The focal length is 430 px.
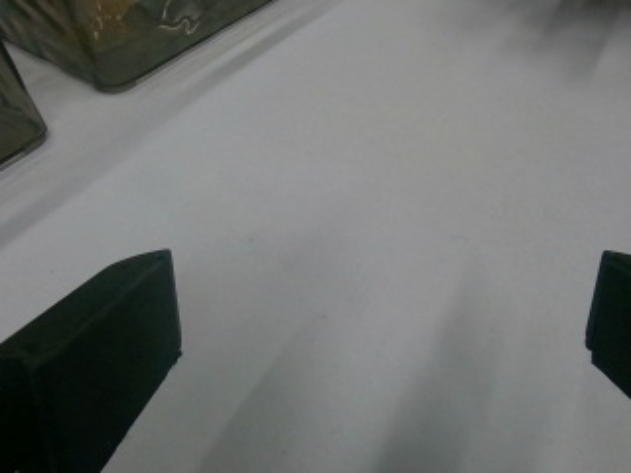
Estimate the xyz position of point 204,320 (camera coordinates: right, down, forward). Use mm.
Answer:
(-35, 27, 140)

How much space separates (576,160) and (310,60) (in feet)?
0.483

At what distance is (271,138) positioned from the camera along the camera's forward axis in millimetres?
194

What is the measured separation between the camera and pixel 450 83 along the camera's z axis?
23.2 centimetres

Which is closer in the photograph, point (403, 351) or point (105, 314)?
point (105, 314)

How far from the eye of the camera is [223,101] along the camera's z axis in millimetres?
207

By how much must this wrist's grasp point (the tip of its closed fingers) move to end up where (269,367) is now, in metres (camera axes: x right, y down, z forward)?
(-0.031, 0.033, 0.019)

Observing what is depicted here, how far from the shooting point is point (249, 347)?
0.443 feet

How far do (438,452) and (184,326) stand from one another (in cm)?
8.5

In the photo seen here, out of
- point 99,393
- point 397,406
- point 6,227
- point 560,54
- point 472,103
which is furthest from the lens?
point 560,54

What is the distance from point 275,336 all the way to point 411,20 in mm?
230

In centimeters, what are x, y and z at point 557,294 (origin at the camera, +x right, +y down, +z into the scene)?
(9.0, 2.2, 15.4)

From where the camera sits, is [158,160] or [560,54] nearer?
[158,160]

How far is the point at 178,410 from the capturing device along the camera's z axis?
0.123 metres

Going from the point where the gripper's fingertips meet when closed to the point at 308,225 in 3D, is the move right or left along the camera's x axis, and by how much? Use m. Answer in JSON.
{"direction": "left", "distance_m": 0.019}

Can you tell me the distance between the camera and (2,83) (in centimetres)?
15.9

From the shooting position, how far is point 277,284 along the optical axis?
0.489ft

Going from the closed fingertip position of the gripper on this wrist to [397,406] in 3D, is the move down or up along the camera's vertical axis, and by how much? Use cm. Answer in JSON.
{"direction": "down", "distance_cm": 4.4}

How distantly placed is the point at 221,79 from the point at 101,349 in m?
0.181

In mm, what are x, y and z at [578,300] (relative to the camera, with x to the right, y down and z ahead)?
(98, 24, 152)

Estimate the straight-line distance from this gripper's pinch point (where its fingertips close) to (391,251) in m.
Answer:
0.050

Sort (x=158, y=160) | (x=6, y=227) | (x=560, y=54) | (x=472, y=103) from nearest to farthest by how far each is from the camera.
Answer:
(x=6, y=227) < (x=158, y=160) < (x=472, y=103) < (x=560, y=54)

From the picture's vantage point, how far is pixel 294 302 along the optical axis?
146 mm

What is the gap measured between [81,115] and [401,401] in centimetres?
17.8

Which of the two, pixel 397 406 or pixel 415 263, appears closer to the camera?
pixel 397 406

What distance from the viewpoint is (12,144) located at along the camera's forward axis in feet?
0.563

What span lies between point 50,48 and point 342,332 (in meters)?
0.186
